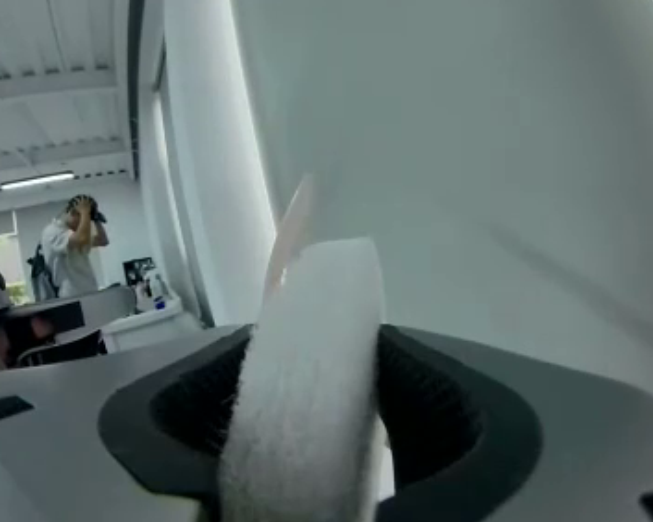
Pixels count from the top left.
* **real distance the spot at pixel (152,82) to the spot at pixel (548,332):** 304 cm
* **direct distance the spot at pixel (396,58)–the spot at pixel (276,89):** 36 cm
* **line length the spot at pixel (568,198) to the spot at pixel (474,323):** 20 cm
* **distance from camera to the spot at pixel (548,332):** 29 cm
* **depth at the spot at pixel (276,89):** 57 cm
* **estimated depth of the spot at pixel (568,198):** 23 cm
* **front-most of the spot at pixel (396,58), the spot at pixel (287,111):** the spot at pixel (396,58)
